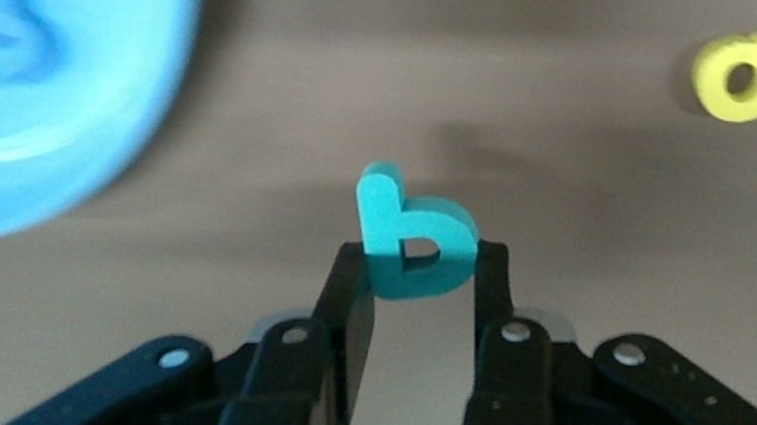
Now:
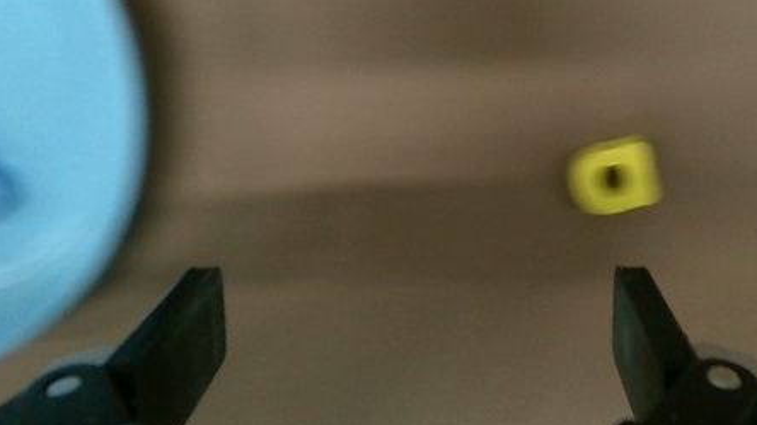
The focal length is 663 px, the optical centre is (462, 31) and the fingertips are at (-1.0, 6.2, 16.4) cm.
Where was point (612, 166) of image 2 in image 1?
[744, 64]
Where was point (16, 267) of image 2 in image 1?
[56, 132]
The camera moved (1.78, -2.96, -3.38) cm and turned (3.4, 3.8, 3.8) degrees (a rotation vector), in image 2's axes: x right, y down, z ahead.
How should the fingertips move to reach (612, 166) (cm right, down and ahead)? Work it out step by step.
In image 1: (744, 64)
Lens distortion: small
With the camera's turn undone = (744, 64) rotated by (-3.4, -3.8, -3.8) degrees = (697, 85)
Disparity in x = 697 - 612 = 85 px
Pixels from centre = 697 - 462 = 235 px
Depth = (focal length · move right - pixels from centre · move ahead) / disparity = (663 · 1.78 - 235 · (-3.38)) / 85 = (1180.14 - (-794.3)) / 85 = 1974.44 / 85 = 23.2 cm
Right of the camera = (x - centre x) · depth / focal length = (612 - 462) · 23.2 / 663 = 5.2 cm
Down from the camera = (y - centre y) · depth / focal length = (166 - 31) · 23.2 / 663 = 4.7 cm
Offset = (right, down, depth) - fingertips = (5.2, 4.7, 23.2) - (-1.0, 6.2, 16.4) = (6.2, -1.5, 6.8) cm
If I closed now, would that point be between the fingertips? no
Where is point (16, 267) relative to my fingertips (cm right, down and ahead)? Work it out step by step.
In image 1: (56, 132)
Lens distortion: small
With the camera's turn undone = (56, 132) rotated by (-3.4, -3.8, -3.8) degrees = (-3, 208)
Disparity in y = 208 - 267 = -59 px
Pixels from centre = 208 - 31 = 177 px
Depth = (focal length · move down - pixels from centre · move ahead) / disparity = (663 · (-2.96) - 177 · (-3.38)) / (-59) = (-1962.48 - (-598.26)) / (-59) = -1364.22 / (-59) = 23.1 cm
Right of the camera ≈ -15.7 cm
Down from the camera ≈ 8.3 cm
Offset = (right, down, depth) - fingertips = (-15.7, 8.3, 23.1) - (-1.0, 6.2, 16.4) = (-14.7, 2.1, 6.7) cm
If I closed now, would that point be between the fingertips? no
